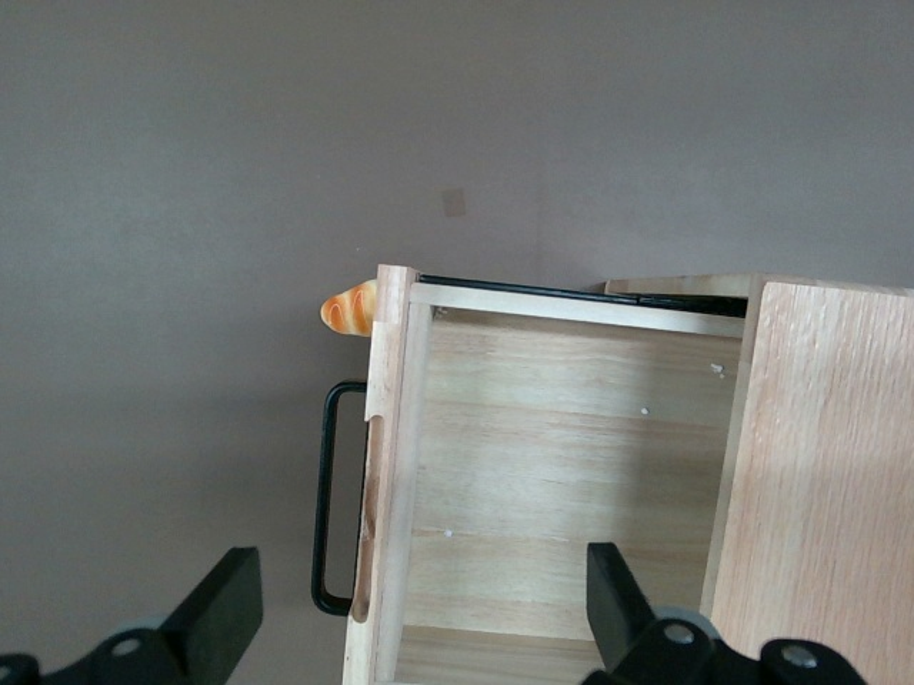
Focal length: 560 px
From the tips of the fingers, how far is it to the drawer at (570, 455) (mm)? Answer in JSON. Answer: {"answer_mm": 286}
